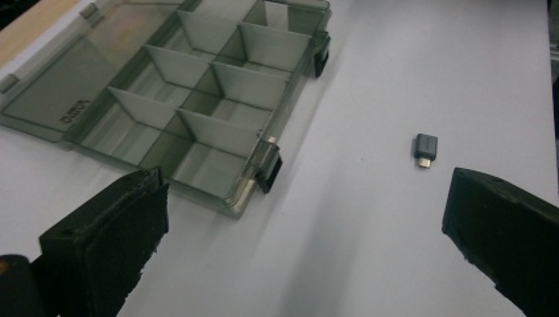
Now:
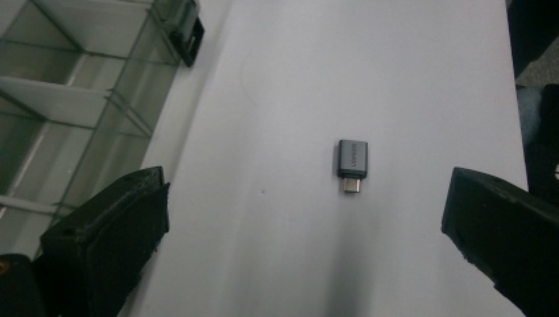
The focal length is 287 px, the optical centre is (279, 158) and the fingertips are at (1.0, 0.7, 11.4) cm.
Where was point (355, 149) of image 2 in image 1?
[428, 141]
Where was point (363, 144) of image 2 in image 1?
[434, 138]
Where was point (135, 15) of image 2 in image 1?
[300, 41]
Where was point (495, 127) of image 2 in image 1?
[532, 135]
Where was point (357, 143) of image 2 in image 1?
[430, 137]
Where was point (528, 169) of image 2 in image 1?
out of view
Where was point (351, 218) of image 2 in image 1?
[421, 184]
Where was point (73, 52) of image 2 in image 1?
[242, 61]
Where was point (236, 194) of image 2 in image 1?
[343, 158]
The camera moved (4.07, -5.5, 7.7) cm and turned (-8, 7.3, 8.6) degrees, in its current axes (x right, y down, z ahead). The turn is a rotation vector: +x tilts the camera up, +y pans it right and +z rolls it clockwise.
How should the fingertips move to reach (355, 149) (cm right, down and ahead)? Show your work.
Match in image 1: (428, 141)
Lens distortion: small
Corrected for the turn = (428, 141) rotated by (8, -7.3, -8.6) degrees = (380, 83)
Shift in y = 83 - 149 = -66 px
Pixels from centre = 83 - 158 = -75 px
Depth = (focal length * move down - pixels from centre * move ahead) / shift = (287 * (-5.5) - (-75) * 7.7) / (-66) = (-1578.5 - (-577.5)) / (-66) = -1001 / (-66) = 15.2 cm
Right of the camera = (x - centre x) * depth / focal length = (355 - 279) * 15.2 / 287 = 4.0 cm
Down from the camera = (y - centre y) * depth / focal length = (149 - 158) * 15.2 / 287 = -0.5 cm
Offset = (right, down, depth) - fingertips = (4.0, -0.5, 15.2) - (1.0, 0.7, 11.4) = (3.0, -1.2, 3.8) cm
Is that point where the fingertips would close? no
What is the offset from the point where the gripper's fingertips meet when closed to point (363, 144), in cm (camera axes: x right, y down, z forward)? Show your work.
Match in image 1: (434, 138)
Lens distortion: small
Corrected for the turn = (434, 138) rotated by (8, -7.3, -8.6) degrees = (385, 80)
Shift in y = 80 - 144 = -64 px
Pixels from centre = 80 - 158 = -78 px
Depth = (focal length * move down - pixels from centre * move ahead) / shift = (287 * (-5.5) - (-78) * 7.7) / (-64) = (-1578.5 - (-600.6)) / (-64) = -977.9 / (-64) = 15.3 cm
Right of the camera = (x - centre x) * depth / focal length = (363 - 279) * 15.3 / 287 = 4.5 cm
Down from the camera = (y - centre y) * depth / focal length = (144 - 158) * 15.3 / 287 = -0.7 cm
Offset = (right, down, depth) - fingertips = (4.5, -0.7, 15.3) - (1.0, 0.7, 11.4) = (3.5, -1.4, 3.9) cm
Is that point where the fingertips would close? no
